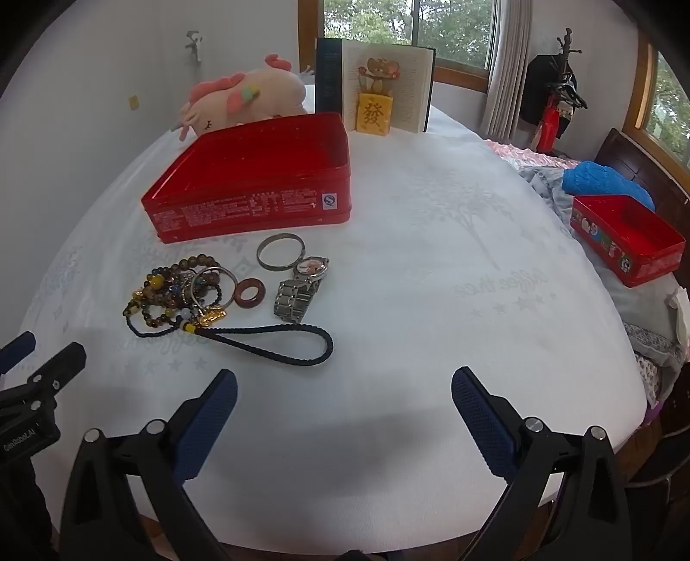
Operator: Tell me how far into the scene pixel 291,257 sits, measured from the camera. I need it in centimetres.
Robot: 25.2 centimetres
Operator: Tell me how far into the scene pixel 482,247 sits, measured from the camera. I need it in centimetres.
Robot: 25.8 centimetres
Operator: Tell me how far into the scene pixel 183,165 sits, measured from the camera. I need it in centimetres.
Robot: 31.7 centimetres
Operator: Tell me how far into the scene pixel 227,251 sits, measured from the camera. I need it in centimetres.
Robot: 26.1 centimetres
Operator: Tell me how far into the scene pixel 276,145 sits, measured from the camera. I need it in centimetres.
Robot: 40.1 centimetres
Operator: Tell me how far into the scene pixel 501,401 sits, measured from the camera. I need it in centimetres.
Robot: 7.6 centimetres
